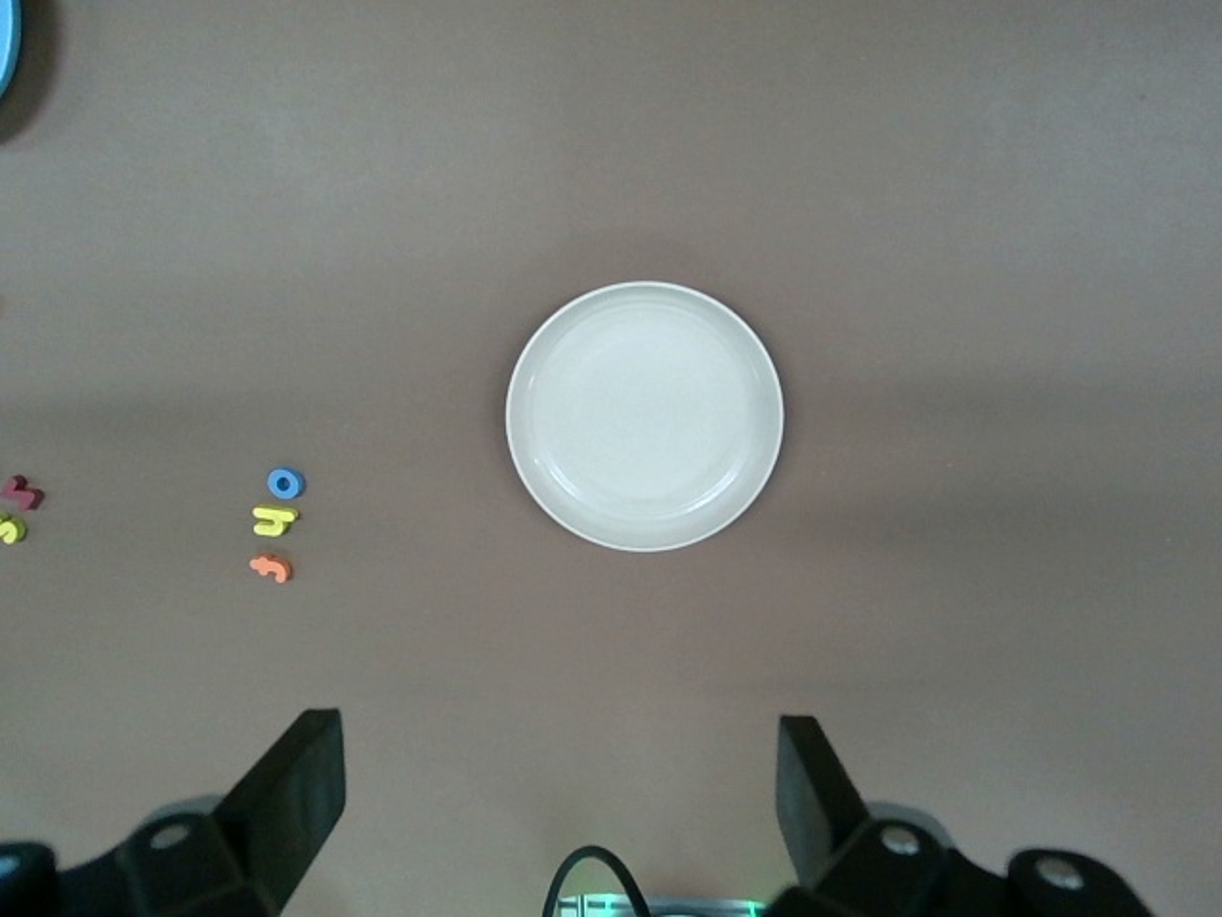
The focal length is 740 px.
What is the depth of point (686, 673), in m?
0.614
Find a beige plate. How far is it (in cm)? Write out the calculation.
Position in the image: (644, 417)
Edges: (505, 417), (783, 417)
Size in pixels = 783 − 505 = 278 px
True size ≈ 20.0 cm
Distance from the camera = focal length × true size ÷ size in pixels = 740 × 20.0 ÷ 278 = 53.2 cm
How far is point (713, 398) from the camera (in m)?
0.541
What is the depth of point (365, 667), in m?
0.632
